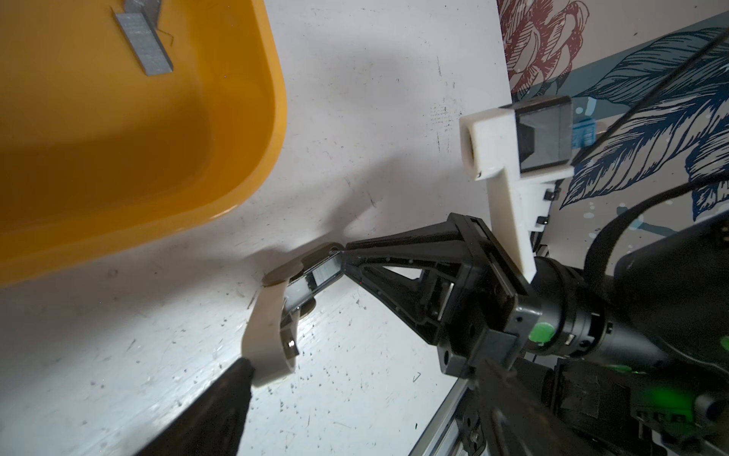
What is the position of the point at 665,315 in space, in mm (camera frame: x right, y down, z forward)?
(142, 41, 120)

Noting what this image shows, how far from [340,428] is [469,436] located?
196 millimetres

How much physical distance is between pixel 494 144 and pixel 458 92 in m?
0.246

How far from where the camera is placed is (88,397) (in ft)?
0.377

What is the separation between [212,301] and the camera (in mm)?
147

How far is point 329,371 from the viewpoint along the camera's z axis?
0.641 ft

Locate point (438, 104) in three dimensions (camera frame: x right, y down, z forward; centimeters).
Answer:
(9.0, -13.0, 30.3)

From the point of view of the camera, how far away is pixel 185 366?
0.452ft

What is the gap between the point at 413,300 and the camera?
6.86 inches

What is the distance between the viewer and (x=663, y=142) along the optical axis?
37.7 centimetres

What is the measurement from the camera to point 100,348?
118 mm

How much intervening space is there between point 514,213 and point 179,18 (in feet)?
0.666

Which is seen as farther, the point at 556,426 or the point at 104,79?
the point at 104,79

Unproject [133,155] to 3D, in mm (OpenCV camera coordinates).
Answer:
(-112, -30, 125)

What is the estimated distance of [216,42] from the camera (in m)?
0.127

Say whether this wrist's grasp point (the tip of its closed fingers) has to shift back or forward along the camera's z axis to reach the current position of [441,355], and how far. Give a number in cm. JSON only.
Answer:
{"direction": "forward", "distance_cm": 6.6}

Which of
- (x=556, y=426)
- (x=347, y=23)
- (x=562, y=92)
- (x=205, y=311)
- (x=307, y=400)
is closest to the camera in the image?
(x=556, y=426)

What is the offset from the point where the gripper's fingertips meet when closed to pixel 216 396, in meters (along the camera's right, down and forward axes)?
(-0.041, -0.004, -0.020)

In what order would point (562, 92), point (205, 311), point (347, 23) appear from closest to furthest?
point (205, 311) < point (347, 23) < point (562, 92)

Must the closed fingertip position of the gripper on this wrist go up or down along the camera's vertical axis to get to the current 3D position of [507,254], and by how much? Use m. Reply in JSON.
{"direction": "up", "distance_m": 0.033}

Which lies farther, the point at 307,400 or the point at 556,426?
the point at 307,400

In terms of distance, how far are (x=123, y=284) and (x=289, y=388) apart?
4.49 inches

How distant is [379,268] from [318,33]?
0.573ft

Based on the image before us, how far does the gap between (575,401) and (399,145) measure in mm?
307

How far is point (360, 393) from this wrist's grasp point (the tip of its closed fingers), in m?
0.146

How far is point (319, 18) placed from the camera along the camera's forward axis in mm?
201

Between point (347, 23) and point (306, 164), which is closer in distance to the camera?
point (306, 164)
